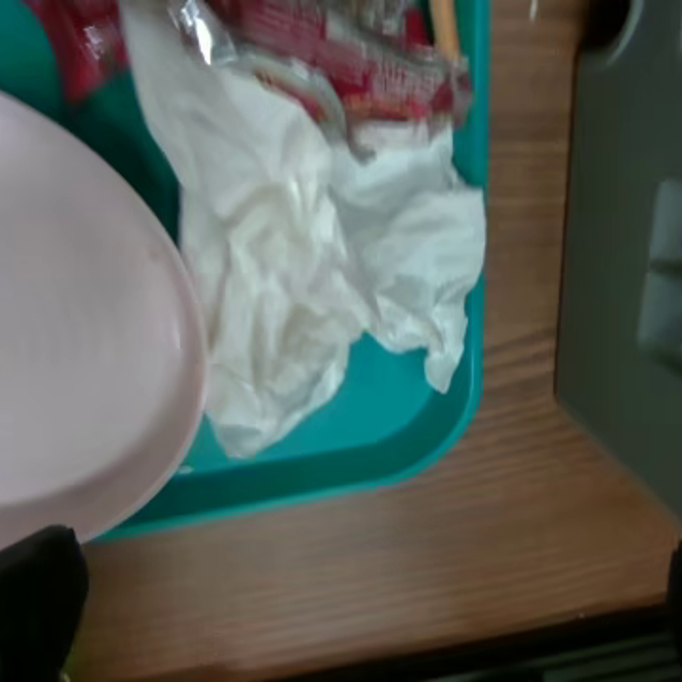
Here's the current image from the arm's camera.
The teal tray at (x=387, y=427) within 13 inches of the fingers' ends? Return a boolean.

true

